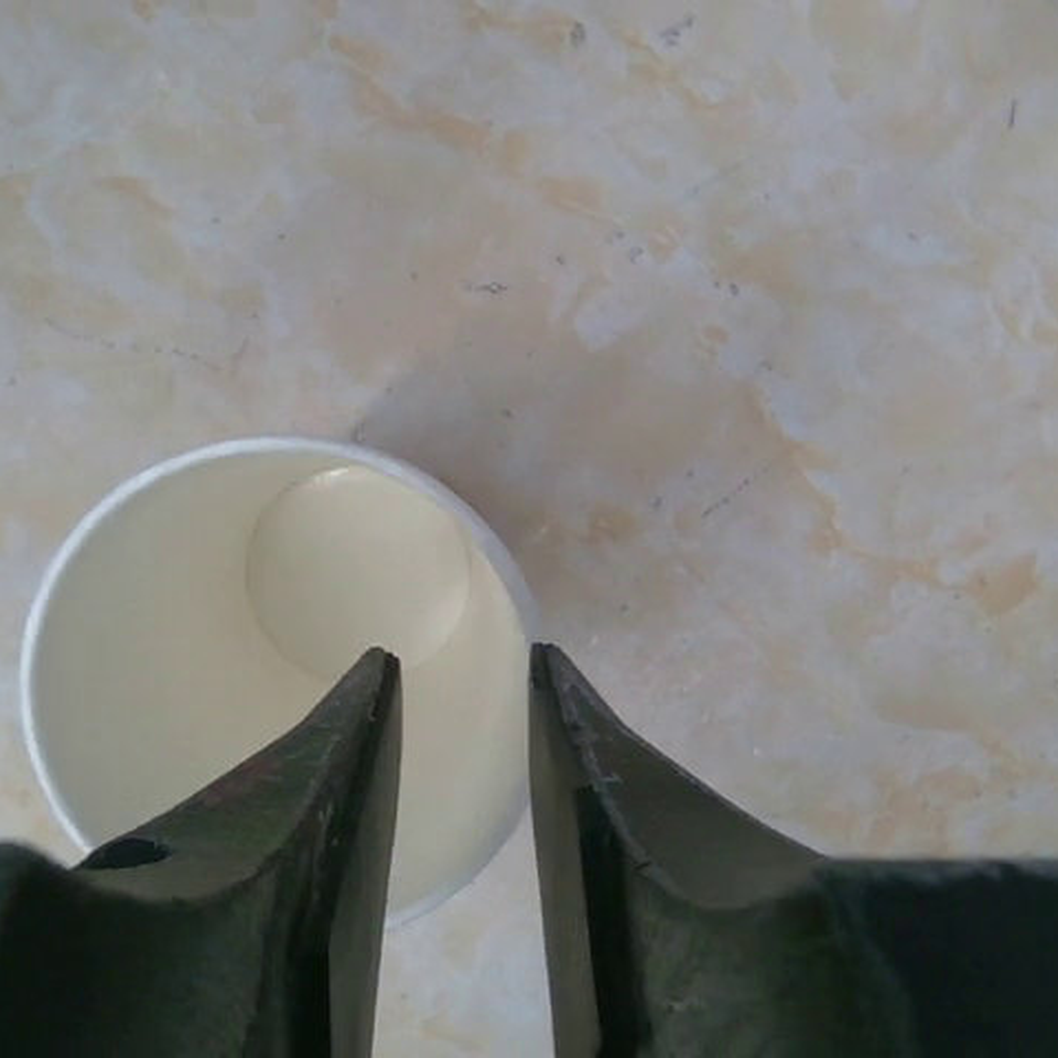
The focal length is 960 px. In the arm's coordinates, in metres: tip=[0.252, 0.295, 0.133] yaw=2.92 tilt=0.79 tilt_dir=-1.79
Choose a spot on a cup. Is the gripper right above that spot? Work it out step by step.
Cup: pixel (285, 552)
Where the gripper would land: (472, 584)
Error right in the picture ≈ -0.048 m
Error up in the picture ≈ 0.009 m
Picture right, in the arm's axes = (cos(yaw), sin(yaw)) = (cos(2.92), sin(2.92)) = (-0.976, 0.220)
Picture up, in the arm's axes = (-sin(yaw), cos(yaw)) = (-0.220, -0.976)
Move = error right × picture right + error up × picture up = -0.048 × (-0.976, 0.220) + 0.009 × (-0.220, -0.976) = (0.045, -0.019) m
Goal = tip + move = (0.252, 0.295) + (0.045, -0.019) = (0.297, 0.276) m
Distance to move = √(0.045² + (-0.019)²) = 0.049 m
Lined up (within 0.02 m)? 0.049 ≥ 0.02, so no
